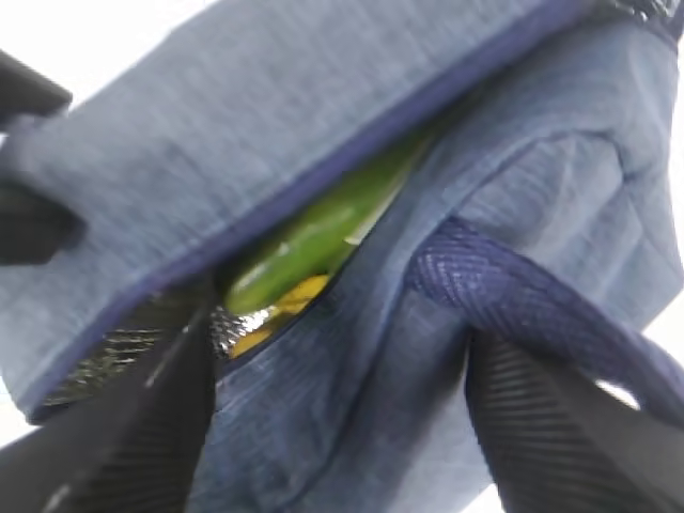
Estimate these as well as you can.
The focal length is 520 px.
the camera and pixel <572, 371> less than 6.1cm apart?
nope
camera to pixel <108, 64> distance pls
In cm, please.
approx. 39.6cm
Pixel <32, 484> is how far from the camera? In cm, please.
approx. 6.1cm
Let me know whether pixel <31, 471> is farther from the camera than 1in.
yep
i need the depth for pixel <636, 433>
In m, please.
approx. 0.072m
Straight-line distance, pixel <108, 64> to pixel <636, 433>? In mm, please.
approx. 420mm
